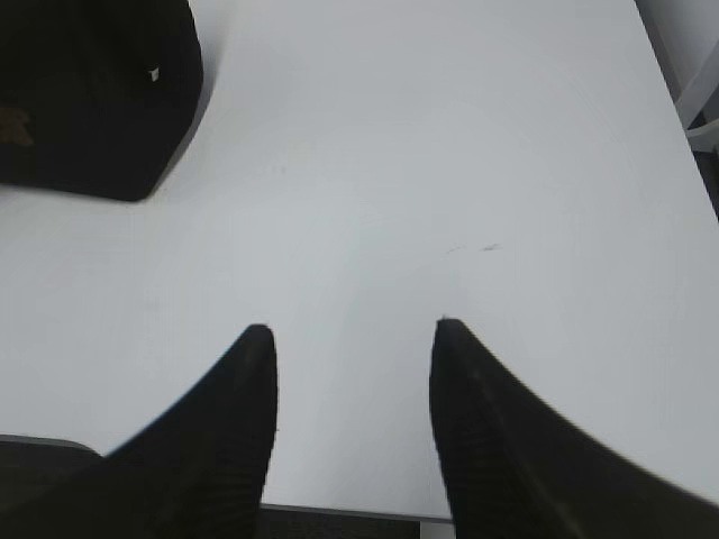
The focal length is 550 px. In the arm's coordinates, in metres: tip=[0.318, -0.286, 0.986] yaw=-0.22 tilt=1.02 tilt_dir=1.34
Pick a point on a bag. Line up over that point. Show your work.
Bag: at (94, 94)
Going straight down, the gripper lands at: (343, 517)
Gap right in the picture ≈ -0.149 m
Gap up in the picture ≈ 0.216 m
Picture right, in the arm's axes = (cos(yaw), sin(yaw)) = (cos(-0.22), sin(-0.22)) = (0.976, -0.218)
Picture up, in the arm's axes = (-sin(yaw), cos(yaw)) = (0.218, 0.976)
Move = gap right × picture right + gap up × picture up = -0.149 × (0.976, -0.218) + 0.216 × (0.218, 0.976) = (-0.098, 0.243) m
Goal = tip + move = (0.318, -0.286) + (-0.098, 0.243) = (0.220, -0.043) m
Length of the move = √((-0.098)² + 0.243²) = 0.262 m
Lined up to begin with (within 0.02 m)? 0.262 ≥ 0.02, so no
